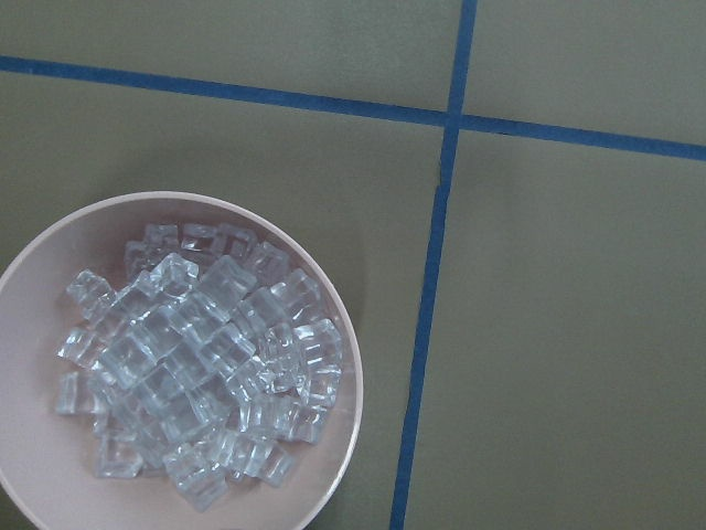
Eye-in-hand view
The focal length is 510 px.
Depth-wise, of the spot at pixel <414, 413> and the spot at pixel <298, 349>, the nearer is the spot at pixel <298, 349>.
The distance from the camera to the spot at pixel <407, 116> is 14 inches.
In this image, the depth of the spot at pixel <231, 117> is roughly 14 inches.
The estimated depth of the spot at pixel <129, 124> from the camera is 14 inches.
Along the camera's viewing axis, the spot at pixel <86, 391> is 12 inches out.
